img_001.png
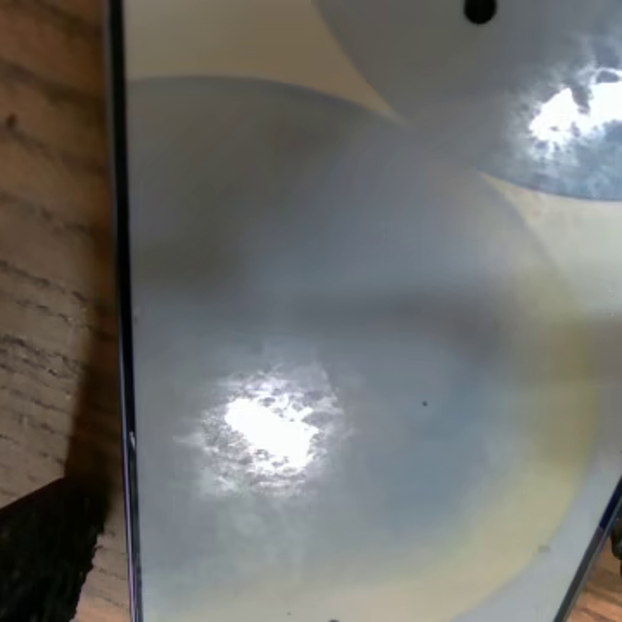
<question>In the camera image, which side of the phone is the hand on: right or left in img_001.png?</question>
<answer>left</answer>
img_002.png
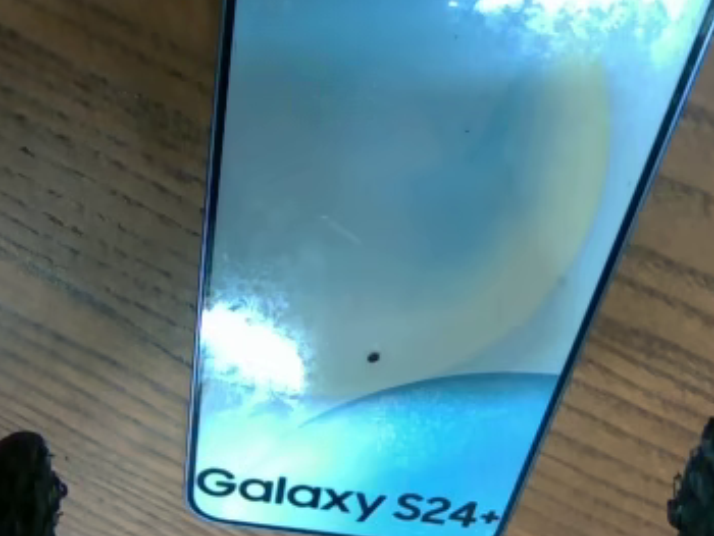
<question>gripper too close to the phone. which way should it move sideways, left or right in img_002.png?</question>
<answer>left</answer>
